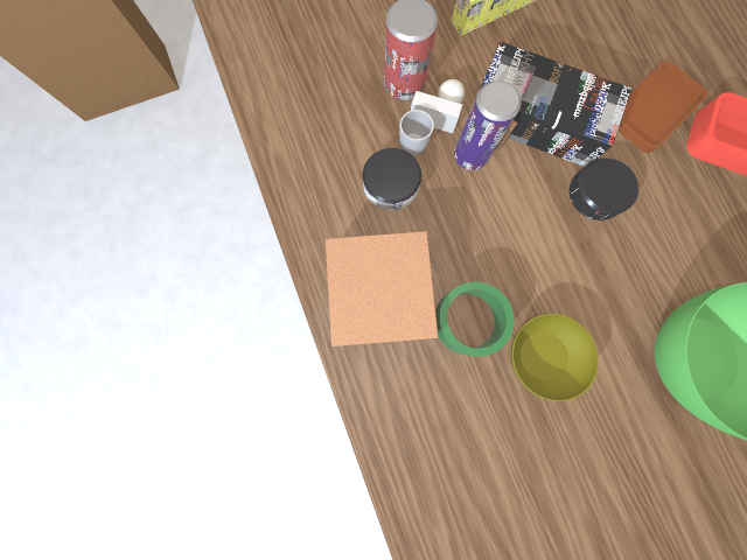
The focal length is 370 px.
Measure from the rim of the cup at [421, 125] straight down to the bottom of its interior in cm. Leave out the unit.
4.8
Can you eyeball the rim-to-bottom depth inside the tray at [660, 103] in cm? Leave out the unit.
0.9
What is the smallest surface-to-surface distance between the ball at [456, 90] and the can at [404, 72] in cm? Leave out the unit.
2.4
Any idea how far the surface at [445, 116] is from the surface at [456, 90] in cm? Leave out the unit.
4.4
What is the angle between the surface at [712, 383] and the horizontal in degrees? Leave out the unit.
0
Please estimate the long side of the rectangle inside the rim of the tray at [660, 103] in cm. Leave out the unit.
12.8
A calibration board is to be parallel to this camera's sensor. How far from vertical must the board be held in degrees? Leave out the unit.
80
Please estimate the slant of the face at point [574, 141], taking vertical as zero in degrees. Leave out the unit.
0
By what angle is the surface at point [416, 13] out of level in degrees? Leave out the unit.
0
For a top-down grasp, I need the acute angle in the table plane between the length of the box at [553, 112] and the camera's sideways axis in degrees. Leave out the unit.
23
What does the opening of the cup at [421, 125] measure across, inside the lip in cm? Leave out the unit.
4.3
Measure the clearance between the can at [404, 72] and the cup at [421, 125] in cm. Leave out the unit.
5.3
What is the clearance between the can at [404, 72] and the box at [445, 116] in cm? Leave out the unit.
1.4
